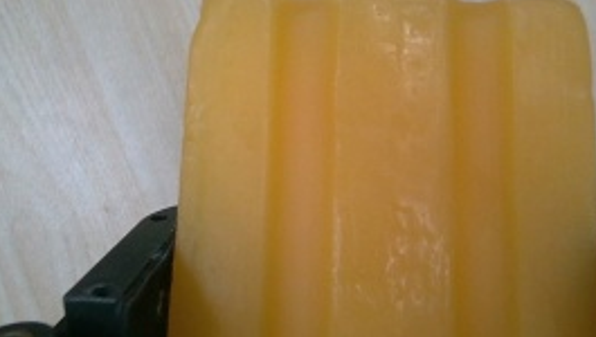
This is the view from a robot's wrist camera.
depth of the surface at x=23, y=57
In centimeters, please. 16.2 cm
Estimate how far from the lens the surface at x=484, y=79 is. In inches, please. 3.1 in
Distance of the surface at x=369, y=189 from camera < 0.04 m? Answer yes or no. No
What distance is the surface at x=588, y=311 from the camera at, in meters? 0.071 m
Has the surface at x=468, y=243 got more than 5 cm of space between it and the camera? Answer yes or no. Yes
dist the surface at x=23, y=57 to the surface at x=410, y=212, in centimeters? 14.3 cm
